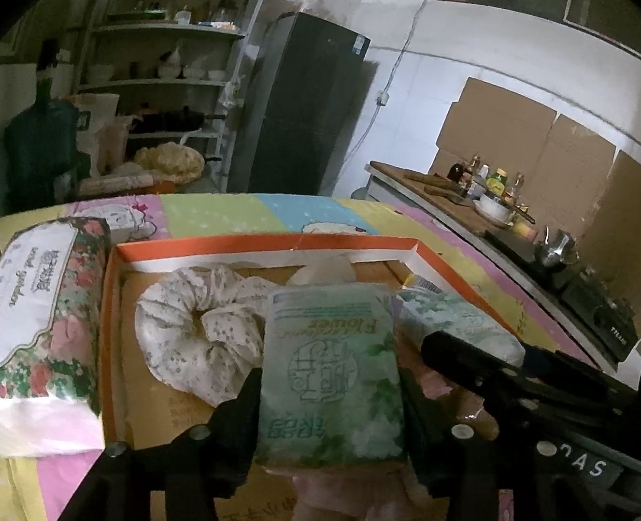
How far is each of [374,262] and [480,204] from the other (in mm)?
967

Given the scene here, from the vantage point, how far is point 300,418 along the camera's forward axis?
0.276 ft

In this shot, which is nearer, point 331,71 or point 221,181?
point 331,71

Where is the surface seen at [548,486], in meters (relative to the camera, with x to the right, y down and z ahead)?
(0.055, 0.052, 0.038)

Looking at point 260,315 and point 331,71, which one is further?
point 331,71

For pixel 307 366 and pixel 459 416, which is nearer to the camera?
pixel 307 366

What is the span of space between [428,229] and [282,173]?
1654mm

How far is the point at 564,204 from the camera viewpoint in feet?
3.22

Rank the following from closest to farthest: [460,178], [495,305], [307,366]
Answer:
[307,366] → [495,305] → [460,178]

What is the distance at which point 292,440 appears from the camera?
0.259 ft

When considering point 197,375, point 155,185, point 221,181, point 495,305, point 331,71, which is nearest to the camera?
point 197,375

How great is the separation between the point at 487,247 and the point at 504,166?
70.2 centimetres

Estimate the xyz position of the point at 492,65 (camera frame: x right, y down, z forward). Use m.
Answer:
(0.901, -1.104, 1.151)

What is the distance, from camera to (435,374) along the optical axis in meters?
0.14

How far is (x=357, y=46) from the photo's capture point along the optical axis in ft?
5.10

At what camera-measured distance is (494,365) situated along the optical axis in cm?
10.2

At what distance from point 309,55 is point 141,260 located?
181.4cm

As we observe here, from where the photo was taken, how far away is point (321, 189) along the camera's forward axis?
2.32 metres

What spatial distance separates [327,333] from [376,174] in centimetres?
116.6

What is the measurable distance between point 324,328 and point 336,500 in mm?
71

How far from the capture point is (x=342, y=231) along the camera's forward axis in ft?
1.20

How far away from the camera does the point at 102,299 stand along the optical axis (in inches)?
5.07

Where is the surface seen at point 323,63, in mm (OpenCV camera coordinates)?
(6, -1249, 1571)
